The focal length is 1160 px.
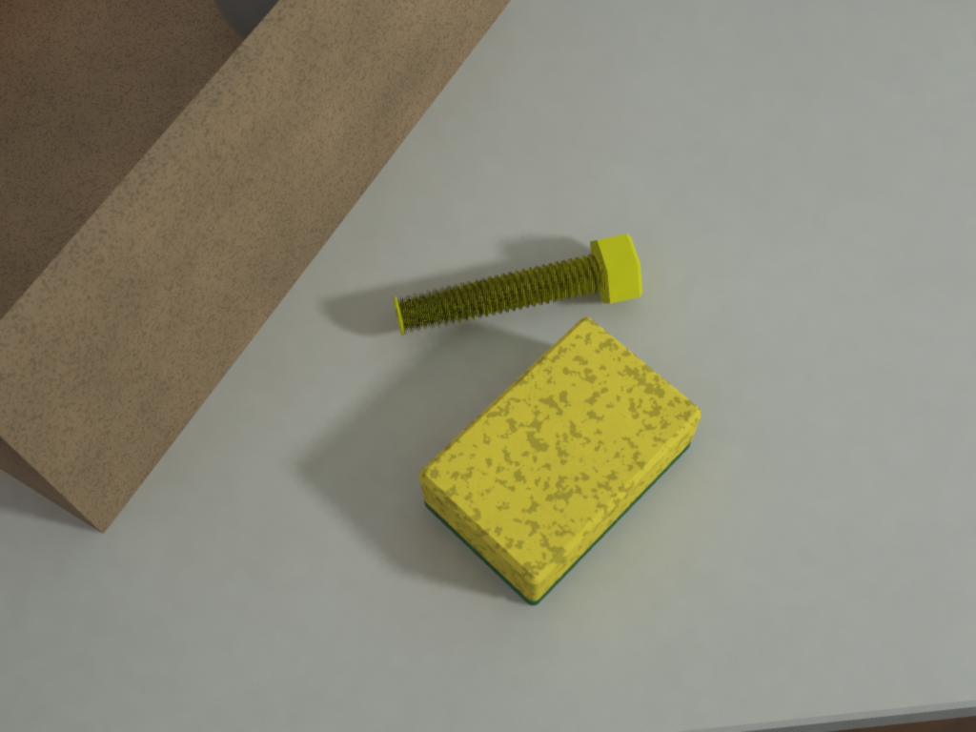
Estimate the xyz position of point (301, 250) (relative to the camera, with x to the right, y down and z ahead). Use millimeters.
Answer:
(-73, -46, 457)

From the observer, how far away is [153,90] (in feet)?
1.659

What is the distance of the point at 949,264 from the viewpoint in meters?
0.465

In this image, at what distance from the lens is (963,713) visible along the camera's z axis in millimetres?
407

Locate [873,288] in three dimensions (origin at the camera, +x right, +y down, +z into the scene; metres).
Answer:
(0.153, -0.031, 0.461)

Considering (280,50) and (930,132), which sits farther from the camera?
(930,132)

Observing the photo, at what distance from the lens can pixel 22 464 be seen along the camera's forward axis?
37.2 centimetres

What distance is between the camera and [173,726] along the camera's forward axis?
39.3 centimetres

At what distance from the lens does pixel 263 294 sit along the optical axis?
17.56 inches

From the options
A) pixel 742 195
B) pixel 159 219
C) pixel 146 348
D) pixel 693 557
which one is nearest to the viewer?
pixel 159 219

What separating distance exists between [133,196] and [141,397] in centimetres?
8.5

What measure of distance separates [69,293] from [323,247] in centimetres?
15.2

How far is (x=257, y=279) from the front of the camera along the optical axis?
1.429ft

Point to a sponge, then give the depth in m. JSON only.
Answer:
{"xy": [559, 458], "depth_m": 0.398}

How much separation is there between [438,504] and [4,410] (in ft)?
0.476

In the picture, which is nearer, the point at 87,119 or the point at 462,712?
the point at 462,712

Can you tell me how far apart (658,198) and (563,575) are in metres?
0.166

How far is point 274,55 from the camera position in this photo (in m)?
0.371
